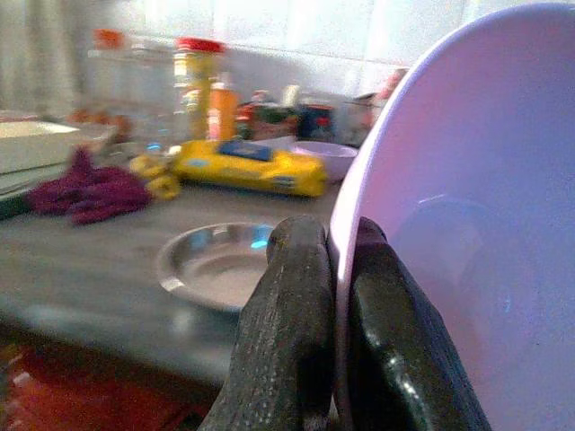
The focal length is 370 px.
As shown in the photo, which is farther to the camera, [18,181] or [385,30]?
[385,30]

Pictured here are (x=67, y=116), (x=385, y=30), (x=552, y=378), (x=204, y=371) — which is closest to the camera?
(x=552, y=378)

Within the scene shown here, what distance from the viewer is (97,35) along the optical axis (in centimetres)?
87.1

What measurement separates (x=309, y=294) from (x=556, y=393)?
12.9 cm

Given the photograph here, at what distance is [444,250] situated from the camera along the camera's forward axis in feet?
0.44

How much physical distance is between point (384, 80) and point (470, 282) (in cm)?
76.5

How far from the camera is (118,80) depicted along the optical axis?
0.91 metres

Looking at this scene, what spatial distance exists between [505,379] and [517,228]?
0.188ft

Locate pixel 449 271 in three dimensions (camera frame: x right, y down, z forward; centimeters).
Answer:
(6.1, 2.3, 13.5)

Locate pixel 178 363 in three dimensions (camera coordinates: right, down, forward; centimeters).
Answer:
(-7.4, 10.4, 24.6)

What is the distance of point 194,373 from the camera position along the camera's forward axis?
0.24 m

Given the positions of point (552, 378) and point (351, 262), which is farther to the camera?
point (552, 378)

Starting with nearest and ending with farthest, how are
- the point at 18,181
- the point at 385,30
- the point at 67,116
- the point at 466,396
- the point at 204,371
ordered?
the point at 466,396, the point at 204,371, the point at 18,181, the point at 385,30, the point at 67,116

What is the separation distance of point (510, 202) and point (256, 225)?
10.69 inches

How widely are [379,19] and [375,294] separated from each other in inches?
34.03

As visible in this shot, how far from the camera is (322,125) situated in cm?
79.5

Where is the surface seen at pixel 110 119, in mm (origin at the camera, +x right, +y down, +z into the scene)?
(-399, -205, 821)

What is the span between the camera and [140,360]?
0.827 feet

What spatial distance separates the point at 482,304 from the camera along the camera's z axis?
13.8cm

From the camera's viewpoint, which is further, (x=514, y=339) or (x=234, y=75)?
(x=234, y=75)

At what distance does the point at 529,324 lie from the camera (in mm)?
140

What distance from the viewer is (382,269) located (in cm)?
6.6

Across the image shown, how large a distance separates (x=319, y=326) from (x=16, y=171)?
57.9cm
